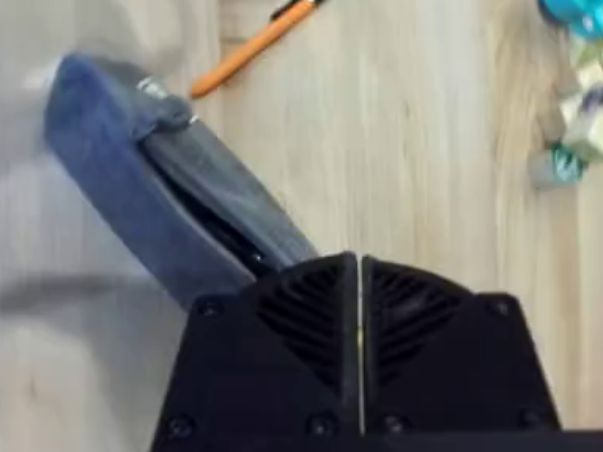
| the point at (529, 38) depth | 49 centimetres |
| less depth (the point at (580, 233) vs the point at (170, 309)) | the point at (170, 309) |
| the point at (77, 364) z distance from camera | 37 centimetres |
